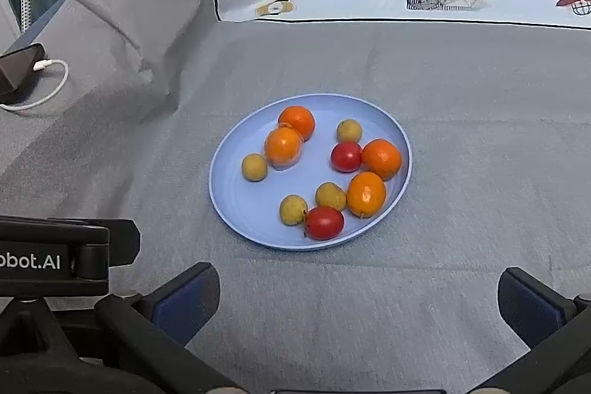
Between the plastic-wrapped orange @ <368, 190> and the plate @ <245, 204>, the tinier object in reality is the plastic-wrapped orange.
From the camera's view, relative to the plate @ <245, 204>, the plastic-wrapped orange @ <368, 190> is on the right.
